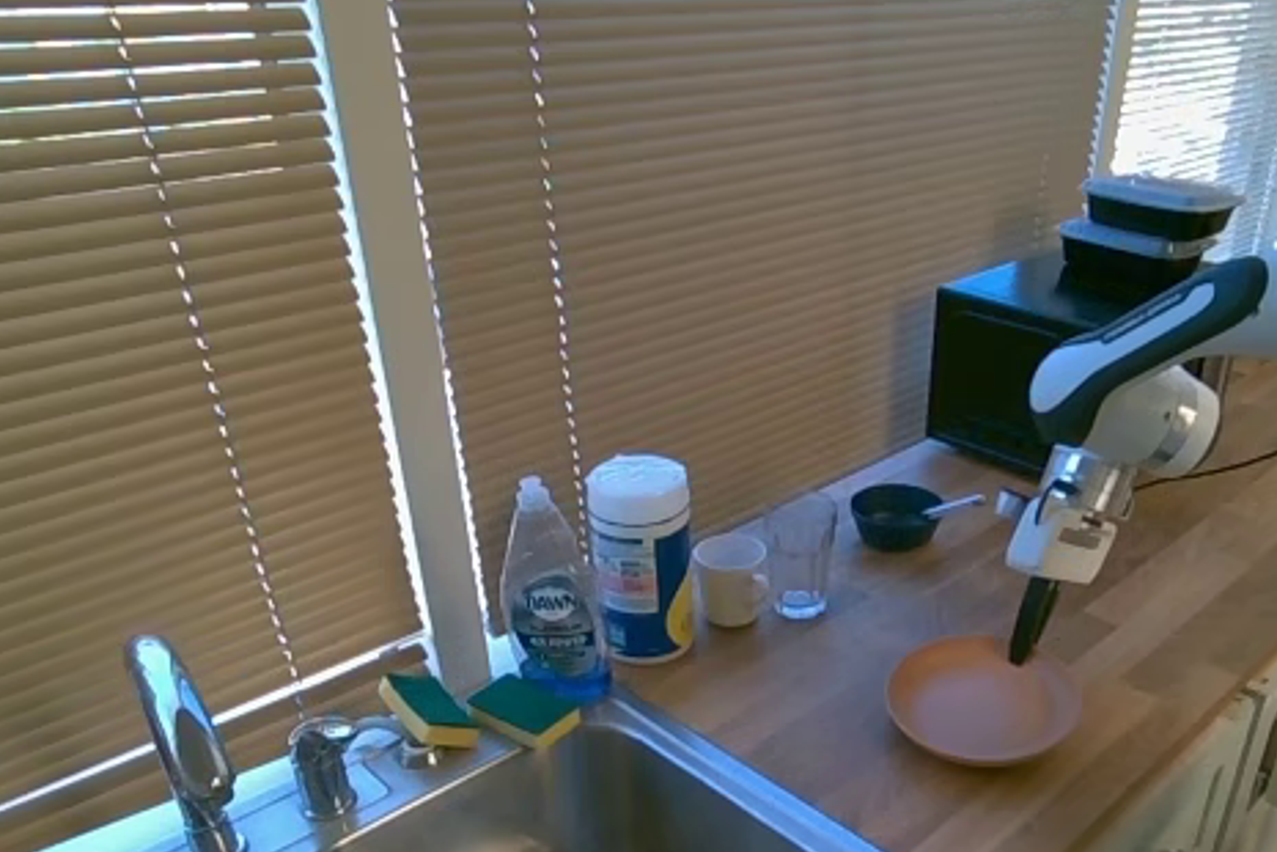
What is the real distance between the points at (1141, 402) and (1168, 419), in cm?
3.2
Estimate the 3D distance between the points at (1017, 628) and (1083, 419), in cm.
26.3
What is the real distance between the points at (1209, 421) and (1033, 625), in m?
0.267
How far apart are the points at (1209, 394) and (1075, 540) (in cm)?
19.7
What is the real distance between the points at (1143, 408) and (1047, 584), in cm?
21.9
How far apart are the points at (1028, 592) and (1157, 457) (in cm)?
20.0
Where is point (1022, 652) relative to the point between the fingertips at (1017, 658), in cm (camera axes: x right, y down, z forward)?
0.2, -0.7, -1.3
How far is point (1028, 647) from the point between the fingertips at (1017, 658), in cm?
2.3
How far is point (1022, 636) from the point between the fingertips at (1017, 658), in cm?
2.8
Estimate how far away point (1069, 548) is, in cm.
111.9
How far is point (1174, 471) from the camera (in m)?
1.023
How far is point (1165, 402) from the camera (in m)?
0.983
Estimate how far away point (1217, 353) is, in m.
0.867
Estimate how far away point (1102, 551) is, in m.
1.200
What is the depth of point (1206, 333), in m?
0.855
